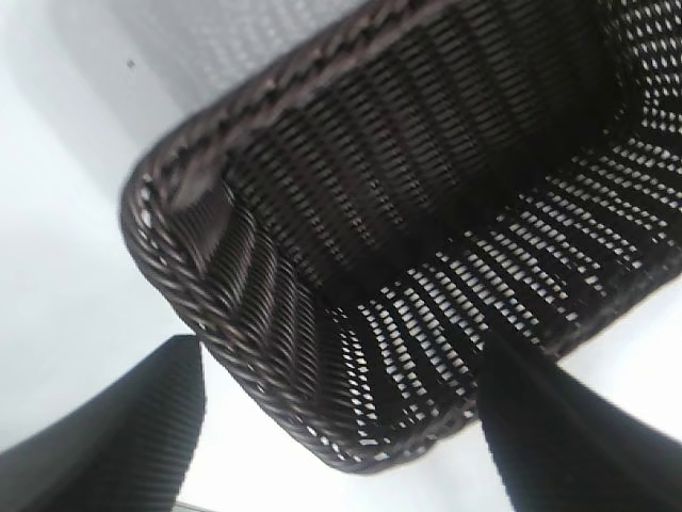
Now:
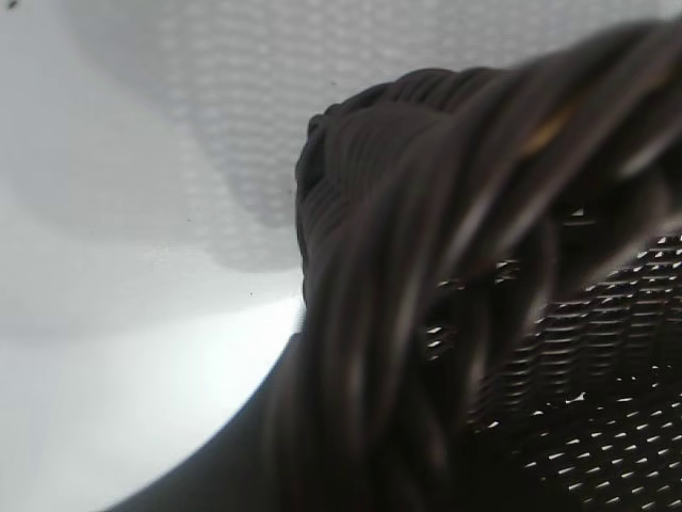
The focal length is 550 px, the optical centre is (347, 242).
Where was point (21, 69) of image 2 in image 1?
[143, 99]
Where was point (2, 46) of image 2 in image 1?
[133, 84]
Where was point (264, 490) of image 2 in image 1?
on the gripper
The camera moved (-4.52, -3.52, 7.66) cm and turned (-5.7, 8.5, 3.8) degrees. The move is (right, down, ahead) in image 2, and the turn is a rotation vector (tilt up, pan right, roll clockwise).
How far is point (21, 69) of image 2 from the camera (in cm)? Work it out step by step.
Same point in image 1: (143, 99)
Lens distortion: small
Corrected for the turn = (143, 99) rotated by (5.7, -8.5, -3.8) degrees = (23, 44)
Shift in y = 44 - 69 = -25 px
Pixels from centre = 44 - 242 = -198 px
Depth = (focal length · move down - pixels from centre · move ahead) / shift = (550 · (-3.52) - (-198) · 7.66) / (-25) = (-1936 - (-1516.68)) / (-25) = -419.32 / (-25) = 16.8 cm
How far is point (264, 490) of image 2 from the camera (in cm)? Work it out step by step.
Same point in image 1: it moves with the camera, so can't triangulate
Estimated depth ≈ 6.0 cm
